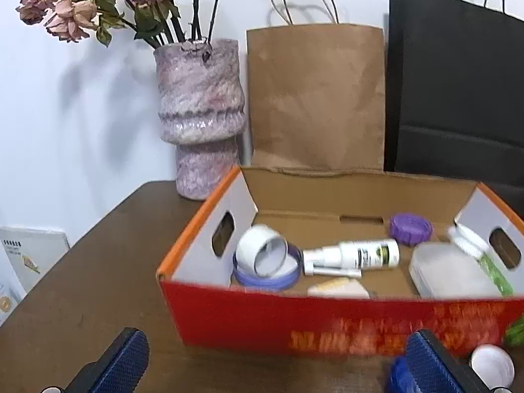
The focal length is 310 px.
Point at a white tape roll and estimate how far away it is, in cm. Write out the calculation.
Position in the image: (260, 249)
Edge pixels: (249, 273), (274, 230)
Size in the image = √((274 − 249)² + (273 − 230)²) = 50 px
True size ≈ 4.5 cm
Depth = focal length × true size ÷ size in the image = 310 × 4.5 ÷ 50 = 27.9 cm
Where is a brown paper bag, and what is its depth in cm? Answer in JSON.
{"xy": [315, 79], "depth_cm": 38.2}
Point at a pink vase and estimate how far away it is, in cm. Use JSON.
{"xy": [202, 98], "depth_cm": 35.9}
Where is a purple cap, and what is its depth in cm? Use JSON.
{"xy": [409, 229], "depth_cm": 32.9}
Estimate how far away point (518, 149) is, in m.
0.326
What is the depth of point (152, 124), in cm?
50.6
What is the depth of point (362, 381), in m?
0.193
